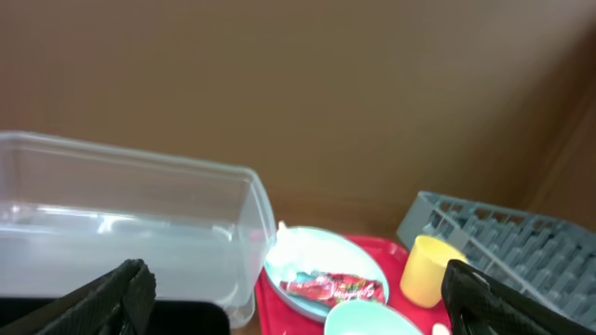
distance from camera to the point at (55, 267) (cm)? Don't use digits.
Thirty-two centimetres
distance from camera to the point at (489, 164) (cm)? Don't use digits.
Eighty-four centimetres
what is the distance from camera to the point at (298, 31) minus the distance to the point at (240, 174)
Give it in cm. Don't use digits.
Ten centimetres
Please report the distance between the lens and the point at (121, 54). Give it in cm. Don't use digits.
Forty-nine centimetres
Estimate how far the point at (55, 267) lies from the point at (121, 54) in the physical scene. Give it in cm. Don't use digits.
Thirty-four centimetres
